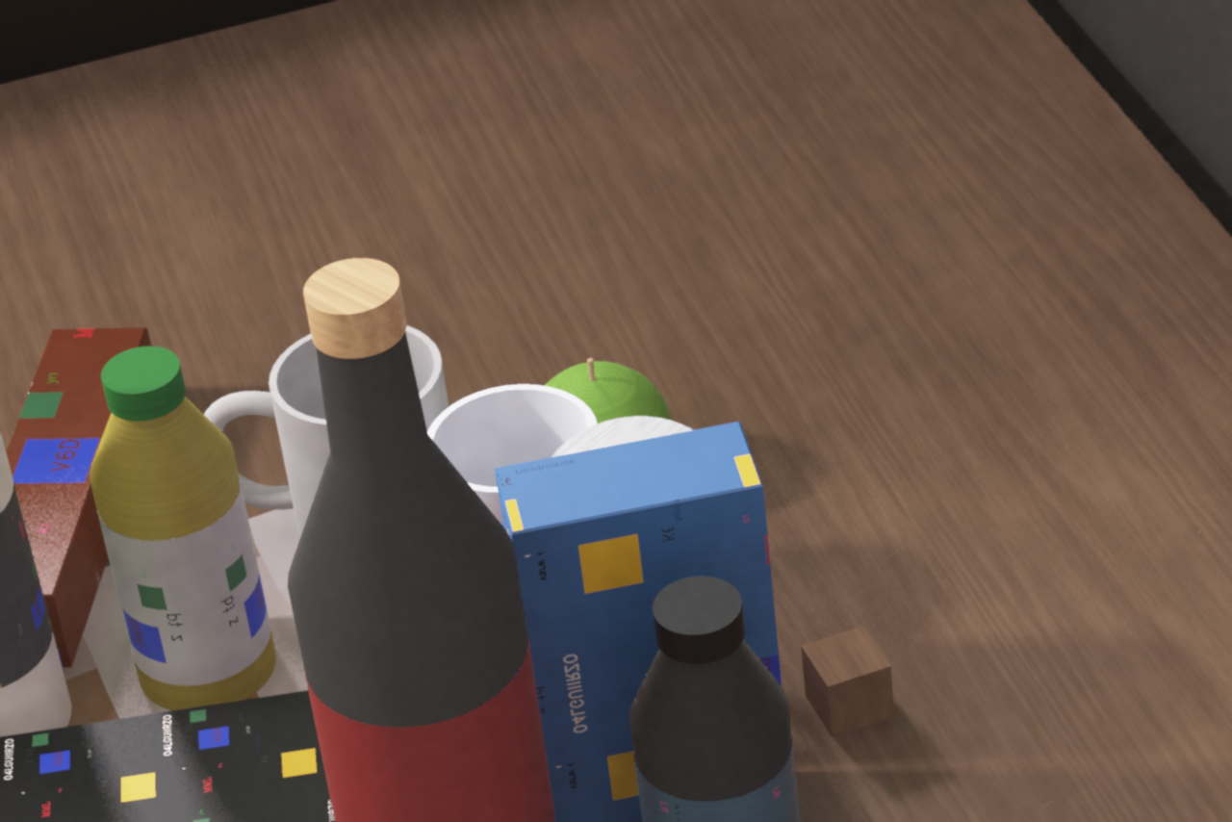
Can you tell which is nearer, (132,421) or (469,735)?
(469,735)

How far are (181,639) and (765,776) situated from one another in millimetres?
286

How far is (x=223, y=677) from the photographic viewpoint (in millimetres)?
1373

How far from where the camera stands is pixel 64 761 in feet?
4.333

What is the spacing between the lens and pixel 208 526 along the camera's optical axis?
52.43 inches

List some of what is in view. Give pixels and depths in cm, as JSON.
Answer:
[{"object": "box", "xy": [610, 580], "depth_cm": 120.4}, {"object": "cube", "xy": [848, 680], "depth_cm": 132.2}]

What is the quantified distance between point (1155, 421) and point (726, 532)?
333 millimetres

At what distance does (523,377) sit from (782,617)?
0.674 ft

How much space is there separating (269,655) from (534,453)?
0.438 feet

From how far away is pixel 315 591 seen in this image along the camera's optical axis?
1126 millimetres

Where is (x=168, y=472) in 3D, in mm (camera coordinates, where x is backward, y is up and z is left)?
(-1317, -23, 170)

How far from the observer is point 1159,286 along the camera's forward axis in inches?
60.90

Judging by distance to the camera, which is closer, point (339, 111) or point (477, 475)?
point (477, 475)

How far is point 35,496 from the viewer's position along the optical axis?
4.725 ft

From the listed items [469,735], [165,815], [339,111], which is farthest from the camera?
[339,111]

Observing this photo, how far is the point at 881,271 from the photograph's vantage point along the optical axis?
5.172 feet

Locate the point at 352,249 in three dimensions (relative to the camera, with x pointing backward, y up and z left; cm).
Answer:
(-163.3, 7.6, 12.4)

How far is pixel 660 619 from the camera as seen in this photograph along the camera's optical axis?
45.53 inches
